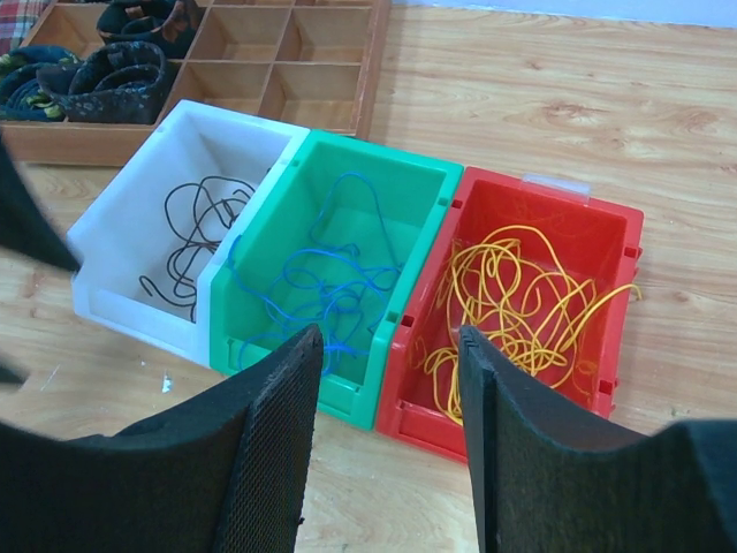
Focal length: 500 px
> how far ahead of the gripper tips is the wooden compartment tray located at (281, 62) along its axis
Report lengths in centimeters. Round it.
about 36 cm
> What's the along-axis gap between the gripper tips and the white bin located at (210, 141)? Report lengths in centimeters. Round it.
about 27 cm
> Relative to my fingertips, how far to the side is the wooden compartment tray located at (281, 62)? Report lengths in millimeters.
left 115 mm
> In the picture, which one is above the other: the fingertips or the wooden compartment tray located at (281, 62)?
the wooden compartment tray located at (281, 62)
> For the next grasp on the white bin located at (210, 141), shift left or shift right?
left
